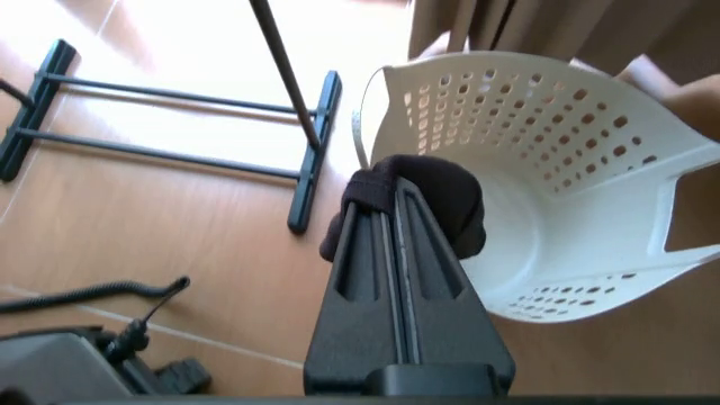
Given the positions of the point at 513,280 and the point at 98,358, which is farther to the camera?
the point at 513,280

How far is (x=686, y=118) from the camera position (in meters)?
0.829

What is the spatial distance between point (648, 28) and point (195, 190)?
97.2 cm

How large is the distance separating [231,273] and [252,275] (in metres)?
0.046

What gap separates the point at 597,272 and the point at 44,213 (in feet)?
3.671

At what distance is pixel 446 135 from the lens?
2.334ft

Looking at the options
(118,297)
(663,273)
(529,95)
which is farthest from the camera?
(118,297)

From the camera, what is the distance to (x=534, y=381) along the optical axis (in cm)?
67.1

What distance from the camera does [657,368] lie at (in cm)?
66.8

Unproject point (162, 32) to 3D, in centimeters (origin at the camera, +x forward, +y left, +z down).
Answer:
(98.1, 52.5, -45.8)

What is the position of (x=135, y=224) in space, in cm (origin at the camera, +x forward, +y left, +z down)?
(81.7, 49.8, 5.2)

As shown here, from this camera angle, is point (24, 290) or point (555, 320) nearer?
point (555, 320)

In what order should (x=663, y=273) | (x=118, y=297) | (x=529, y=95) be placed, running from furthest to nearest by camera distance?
1. (x=118, y=297)
2. (x=529, y=95)
3. (x=663, y=273)

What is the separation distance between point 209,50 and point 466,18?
2.118 ft

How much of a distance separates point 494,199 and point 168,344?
0.732m

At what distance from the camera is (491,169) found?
0.766m

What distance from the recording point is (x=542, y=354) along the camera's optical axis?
68.5cm

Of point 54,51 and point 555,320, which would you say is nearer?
point 555,320

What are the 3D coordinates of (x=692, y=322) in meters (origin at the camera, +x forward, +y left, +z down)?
(0.691, -0.644, 0.233)

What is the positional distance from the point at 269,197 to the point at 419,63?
45.5cm

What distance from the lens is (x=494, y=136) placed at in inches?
27.81

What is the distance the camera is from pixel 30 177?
2.850 feet

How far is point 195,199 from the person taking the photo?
82.6 cm
